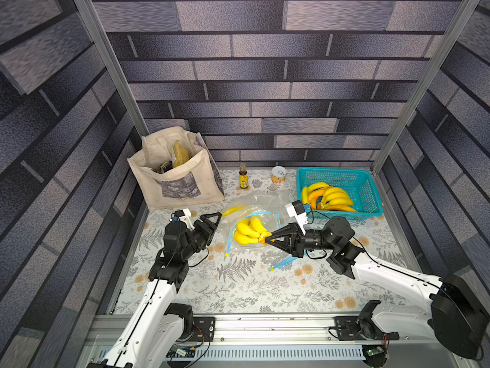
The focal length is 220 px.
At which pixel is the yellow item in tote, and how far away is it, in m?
(182, 154), 0.969 m
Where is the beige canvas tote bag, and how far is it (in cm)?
(174, 167), 85.1 cm
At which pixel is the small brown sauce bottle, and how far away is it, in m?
(243, 174), 1.075 m
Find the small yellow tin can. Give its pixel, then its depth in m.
(278, 172), 1.137 m
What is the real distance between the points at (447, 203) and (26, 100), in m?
1.27
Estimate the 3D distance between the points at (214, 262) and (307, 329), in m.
0.41
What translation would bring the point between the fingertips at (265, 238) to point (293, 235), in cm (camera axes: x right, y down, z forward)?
7.6, -1.3, -2.6
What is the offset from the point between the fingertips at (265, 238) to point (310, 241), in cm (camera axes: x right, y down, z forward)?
12.4, 0.4, -1.8
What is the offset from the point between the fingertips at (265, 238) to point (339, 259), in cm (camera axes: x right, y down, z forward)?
19.7, 4.8, -3.9
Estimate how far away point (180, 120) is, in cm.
104.2
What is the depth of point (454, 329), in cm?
41.0
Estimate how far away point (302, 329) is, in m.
0.78
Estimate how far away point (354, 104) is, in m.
0.99
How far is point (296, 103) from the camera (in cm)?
99.2
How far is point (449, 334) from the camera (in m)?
0.43
